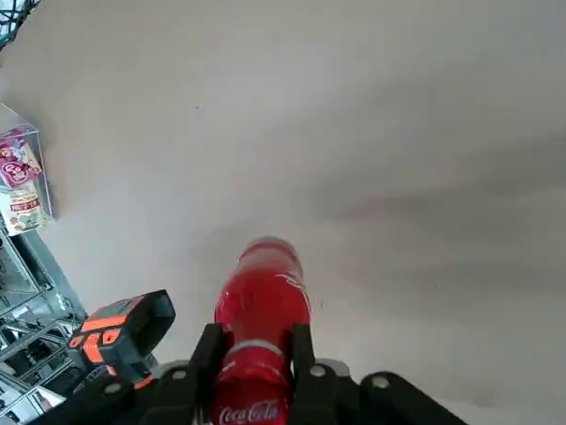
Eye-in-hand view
The z-distance from the camera to pixel (355, 10) is 0.408 m.
From the viewpoint of this photo, pixel (549, 47) is 0.337 m away.
Relative to the camera, pixel (408, 64) sits at a depth of 0.403 m.
From the viewpoint of this photo, pixel (308, 336) is 0.131 m away.
In this image, the depth of pixel (240, 312) is roughly 0.164 m.
Measured from the camera, pixel (511, 367) is 0.487 m away.
Pixel (267, 34) lies at roughly 0.473 m from the camera.
In the real scene, pixel (240, 312) and pixel (408, 64) are separated by 0.357 m, point to point.
